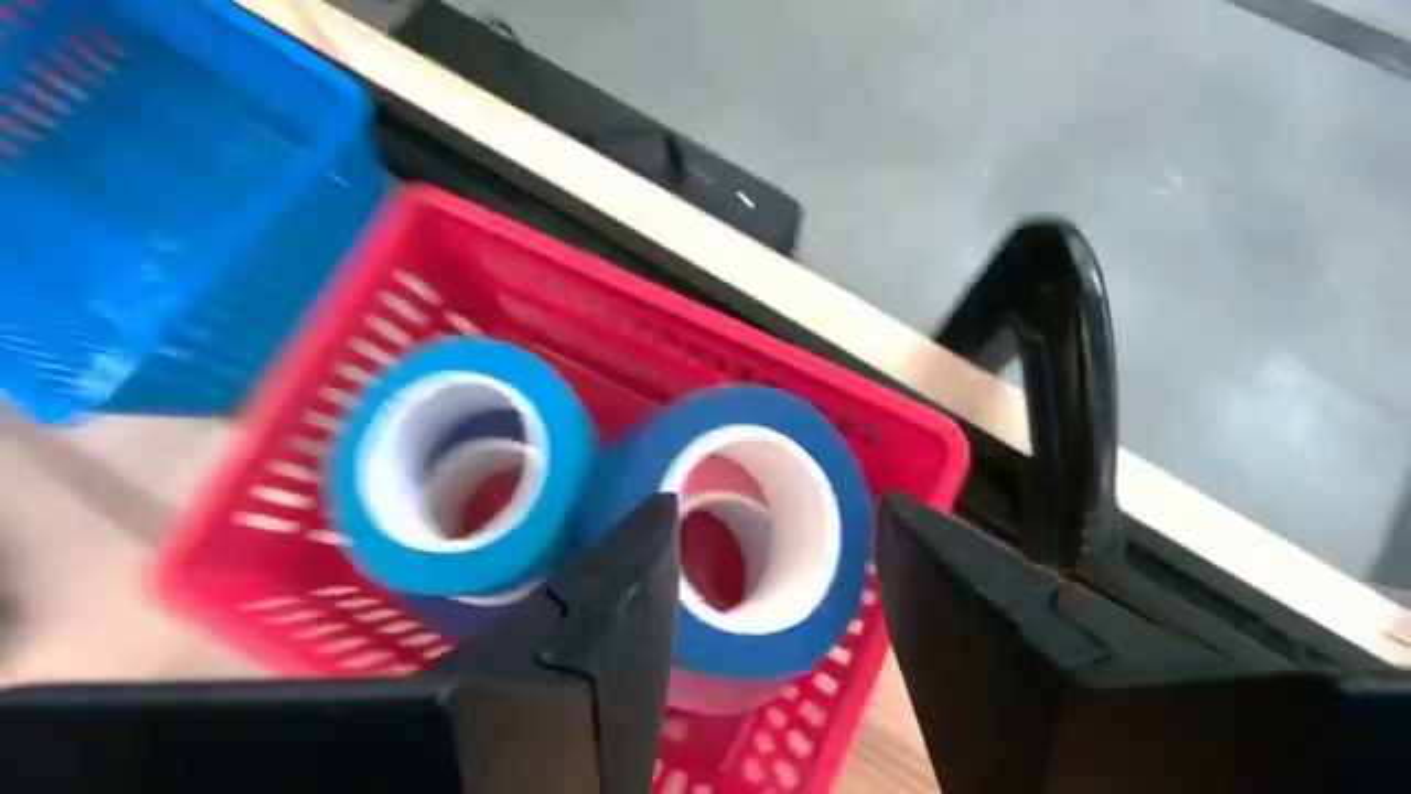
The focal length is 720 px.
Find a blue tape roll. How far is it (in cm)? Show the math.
Location: (472, 389)
Edge pixels: (421, 595), (498, 342)
Apparent size = √((498 − 421)² + (595 − 342)²) = 264 px
True size ≈ 6.0 cm
Distance from the camera = focal length × true size / apparent size = 720 × 6.0 / 264 = 16.4 cm
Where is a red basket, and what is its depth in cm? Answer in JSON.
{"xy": [453, 274], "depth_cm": 19.4}
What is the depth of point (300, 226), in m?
0.195
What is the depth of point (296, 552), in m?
0.181
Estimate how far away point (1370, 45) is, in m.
1.165
